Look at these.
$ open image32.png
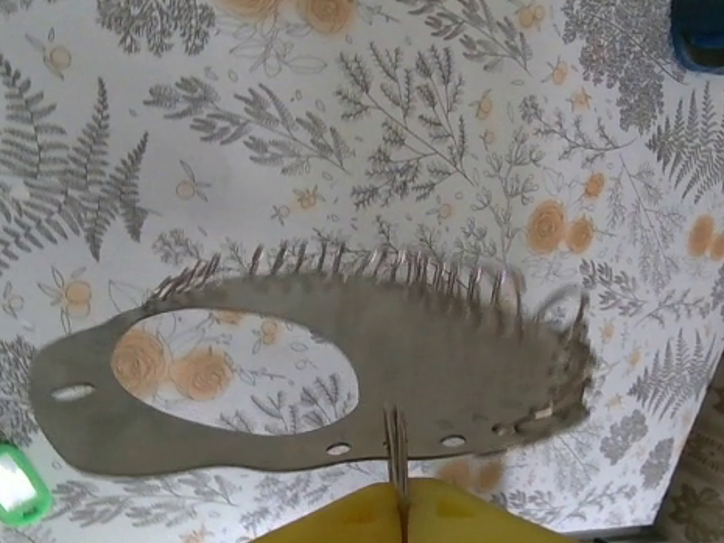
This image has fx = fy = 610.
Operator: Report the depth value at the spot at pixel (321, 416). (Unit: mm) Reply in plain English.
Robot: Around 369 mm.
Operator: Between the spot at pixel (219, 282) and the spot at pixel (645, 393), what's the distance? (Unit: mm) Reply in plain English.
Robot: It's about 445 mm.
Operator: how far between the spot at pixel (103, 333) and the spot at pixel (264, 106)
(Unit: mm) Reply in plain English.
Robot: Estimated: 133 mm.
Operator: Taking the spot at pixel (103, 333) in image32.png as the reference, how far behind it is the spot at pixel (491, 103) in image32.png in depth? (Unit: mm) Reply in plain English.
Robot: Depth difference is 87 mm.
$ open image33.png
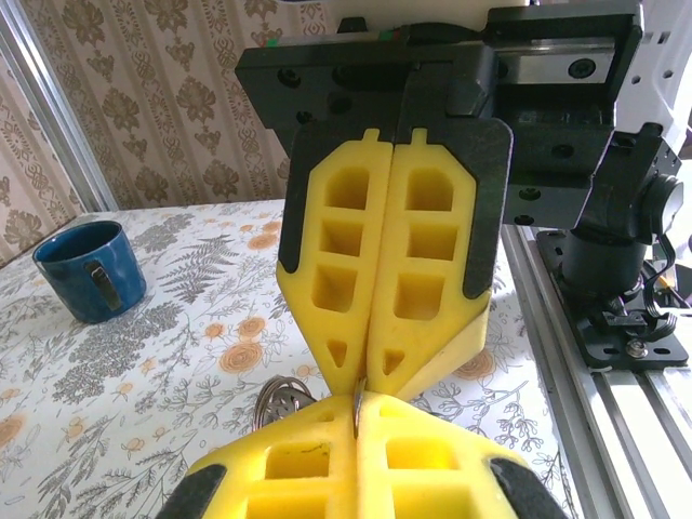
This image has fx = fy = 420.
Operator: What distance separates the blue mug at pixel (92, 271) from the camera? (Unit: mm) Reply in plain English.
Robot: Approximately 418 mm.
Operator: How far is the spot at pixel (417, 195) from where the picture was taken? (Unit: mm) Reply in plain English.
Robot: Its depth is about 102 mm.
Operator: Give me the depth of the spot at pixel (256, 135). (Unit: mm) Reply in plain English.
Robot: About 690 mm.
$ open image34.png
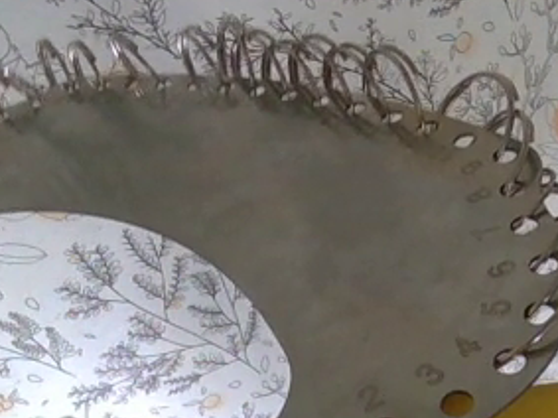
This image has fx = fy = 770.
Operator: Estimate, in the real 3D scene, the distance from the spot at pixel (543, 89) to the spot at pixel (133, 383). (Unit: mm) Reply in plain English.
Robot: About 235 mm.
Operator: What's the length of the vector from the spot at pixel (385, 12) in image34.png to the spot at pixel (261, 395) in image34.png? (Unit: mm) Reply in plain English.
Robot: I'd say 194 mm.
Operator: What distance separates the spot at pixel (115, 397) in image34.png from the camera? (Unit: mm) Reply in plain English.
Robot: I'd estimate 343 mm.
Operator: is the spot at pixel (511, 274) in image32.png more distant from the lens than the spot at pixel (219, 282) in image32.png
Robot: yes
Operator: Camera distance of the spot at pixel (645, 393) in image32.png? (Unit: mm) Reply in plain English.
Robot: I'd say 569 mm.
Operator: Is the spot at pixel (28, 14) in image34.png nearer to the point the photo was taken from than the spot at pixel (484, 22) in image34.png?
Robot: yes
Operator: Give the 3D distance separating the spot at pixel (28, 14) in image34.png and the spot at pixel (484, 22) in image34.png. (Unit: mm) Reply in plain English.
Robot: It comes to 182 mm.
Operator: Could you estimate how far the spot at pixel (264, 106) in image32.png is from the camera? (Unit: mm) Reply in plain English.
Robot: 302 mm.
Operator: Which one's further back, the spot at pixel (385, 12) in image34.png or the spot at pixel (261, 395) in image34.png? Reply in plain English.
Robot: The spot at pixel (261, 395) in image34.png.
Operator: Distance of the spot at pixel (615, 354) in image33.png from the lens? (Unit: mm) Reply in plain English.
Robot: Depth: 321 mm.
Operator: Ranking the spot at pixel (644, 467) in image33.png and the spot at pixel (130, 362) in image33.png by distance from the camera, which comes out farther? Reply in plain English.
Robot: Looks like the spot at pixel (130, 362) in image33.png.
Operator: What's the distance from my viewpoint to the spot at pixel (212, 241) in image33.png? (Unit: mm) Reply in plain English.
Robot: Maybe 592 mm.
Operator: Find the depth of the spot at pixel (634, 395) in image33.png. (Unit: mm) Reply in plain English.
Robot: I'd say 299 mm.
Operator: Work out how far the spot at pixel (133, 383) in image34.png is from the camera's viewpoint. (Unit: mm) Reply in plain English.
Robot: Around 343 mm.
